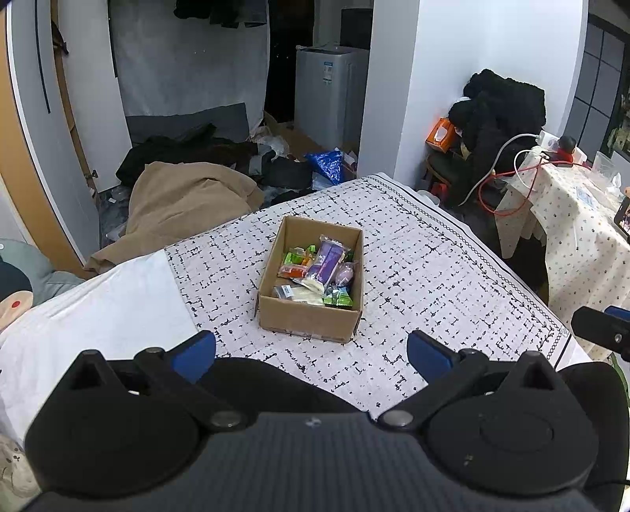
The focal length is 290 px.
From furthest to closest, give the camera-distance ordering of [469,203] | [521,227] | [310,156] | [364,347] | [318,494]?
[310,156]
[469,203]
[521,227]
[364,347]
[318,494]

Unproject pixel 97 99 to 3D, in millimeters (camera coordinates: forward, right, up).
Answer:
(1137, -1229, 929)

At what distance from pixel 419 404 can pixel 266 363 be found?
1.311ft

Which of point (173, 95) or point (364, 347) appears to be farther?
point (173, 95)

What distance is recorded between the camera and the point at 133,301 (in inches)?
19.53

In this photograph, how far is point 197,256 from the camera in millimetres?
587

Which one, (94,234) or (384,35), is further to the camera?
(94,234)

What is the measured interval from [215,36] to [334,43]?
795mm

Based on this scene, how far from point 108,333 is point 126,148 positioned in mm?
1515

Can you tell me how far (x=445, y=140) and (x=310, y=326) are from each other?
1.034 meters

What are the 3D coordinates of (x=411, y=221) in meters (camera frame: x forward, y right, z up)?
(0.700, 0.250, 0.101)

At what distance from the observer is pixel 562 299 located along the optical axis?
1.757 ft

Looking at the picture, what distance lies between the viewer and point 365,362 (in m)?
0.448

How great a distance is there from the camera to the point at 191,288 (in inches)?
20.81

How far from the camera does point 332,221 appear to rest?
691 mm

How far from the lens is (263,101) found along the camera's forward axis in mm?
1894

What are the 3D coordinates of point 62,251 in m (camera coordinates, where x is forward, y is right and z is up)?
(0.744, -0.871, 0.035)

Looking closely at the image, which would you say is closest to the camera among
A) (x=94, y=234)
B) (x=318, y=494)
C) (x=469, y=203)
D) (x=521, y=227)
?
(x=318, y=494)

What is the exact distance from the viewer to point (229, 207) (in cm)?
81.8

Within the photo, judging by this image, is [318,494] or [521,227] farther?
[521,227]

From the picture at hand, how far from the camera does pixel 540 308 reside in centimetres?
50.7

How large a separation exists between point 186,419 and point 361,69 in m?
1.666

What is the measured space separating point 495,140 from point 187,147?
5.105ft
